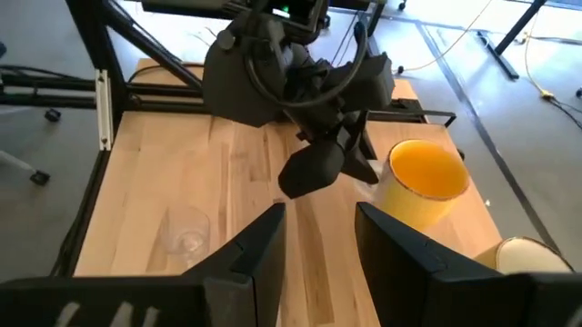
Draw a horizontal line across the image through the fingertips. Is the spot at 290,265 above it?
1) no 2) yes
1
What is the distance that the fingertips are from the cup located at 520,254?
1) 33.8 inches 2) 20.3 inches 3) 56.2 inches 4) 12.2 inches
4
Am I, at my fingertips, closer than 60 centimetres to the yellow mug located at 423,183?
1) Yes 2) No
1
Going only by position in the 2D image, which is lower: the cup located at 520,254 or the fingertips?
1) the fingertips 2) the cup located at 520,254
2
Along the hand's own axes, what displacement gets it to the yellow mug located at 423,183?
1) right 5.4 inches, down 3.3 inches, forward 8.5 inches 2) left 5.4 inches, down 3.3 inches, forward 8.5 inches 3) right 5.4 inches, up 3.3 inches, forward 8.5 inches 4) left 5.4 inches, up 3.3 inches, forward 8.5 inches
1
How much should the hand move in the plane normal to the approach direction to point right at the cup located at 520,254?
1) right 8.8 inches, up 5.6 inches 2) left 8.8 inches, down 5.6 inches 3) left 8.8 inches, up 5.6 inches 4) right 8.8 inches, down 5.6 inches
4
